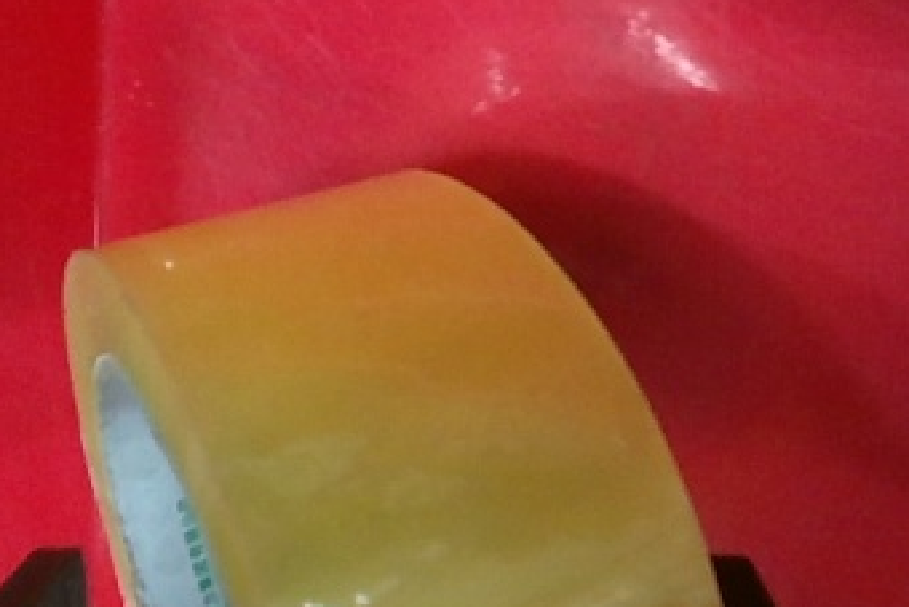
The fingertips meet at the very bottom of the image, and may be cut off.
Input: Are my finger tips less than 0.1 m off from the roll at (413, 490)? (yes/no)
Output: Yes.
